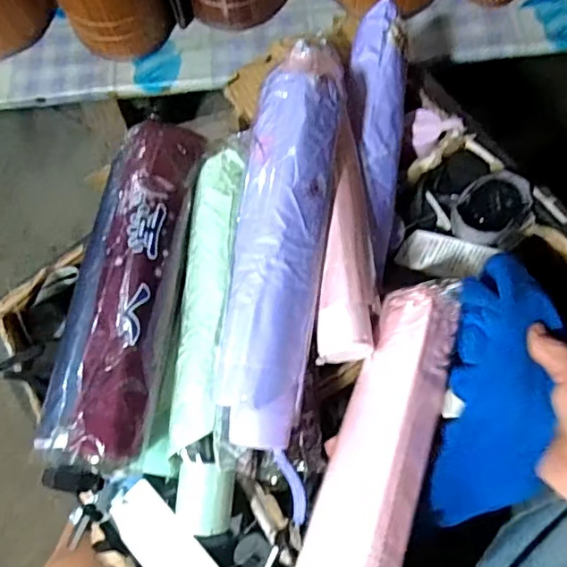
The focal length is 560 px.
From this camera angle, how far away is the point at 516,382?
363mm

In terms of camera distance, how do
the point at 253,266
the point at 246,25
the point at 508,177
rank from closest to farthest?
1. the point at 253,266
2. the point at 508,177
3. the point at 246,25

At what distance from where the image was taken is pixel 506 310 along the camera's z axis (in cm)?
37.5

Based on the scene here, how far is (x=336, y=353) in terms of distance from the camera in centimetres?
39.4

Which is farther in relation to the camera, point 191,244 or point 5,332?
point 5,332

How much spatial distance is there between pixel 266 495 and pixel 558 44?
62.4cm

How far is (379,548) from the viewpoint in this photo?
0.343 meters

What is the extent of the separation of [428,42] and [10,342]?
583mm

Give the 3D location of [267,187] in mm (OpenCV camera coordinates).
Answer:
(-11, -68, 396)

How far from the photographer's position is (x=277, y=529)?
0.421 meters

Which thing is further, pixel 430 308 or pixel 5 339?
pixel 5 339

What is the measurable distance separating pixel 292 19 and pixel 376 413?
0.542m

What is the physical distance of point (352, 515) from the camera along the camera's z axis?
358 millimetres

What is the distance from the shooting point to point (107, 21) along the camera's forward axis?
2.098 feet

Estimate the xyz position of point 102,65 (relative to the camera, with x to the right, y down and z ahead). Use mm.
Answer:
(-225, -271, 697)

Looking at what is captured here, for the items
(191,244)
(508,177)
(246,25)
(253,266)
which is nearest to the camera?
(253,266)

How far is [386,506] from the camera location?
1.149 ft

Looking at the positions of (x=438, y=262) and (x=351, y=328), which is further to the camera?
(x=438, y=262)

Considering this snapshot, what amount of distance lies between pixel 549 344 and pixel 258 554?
0.263 meters

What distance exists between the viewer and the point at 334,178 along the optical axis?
0.421 meters

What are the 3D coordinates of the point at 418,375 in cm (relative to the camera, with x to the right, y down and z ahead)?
(8.9, 6.1, 37.3)

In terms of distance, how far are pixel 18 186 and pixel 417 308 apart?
40.48 inches

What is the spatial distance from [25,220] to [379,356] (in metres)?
0.963
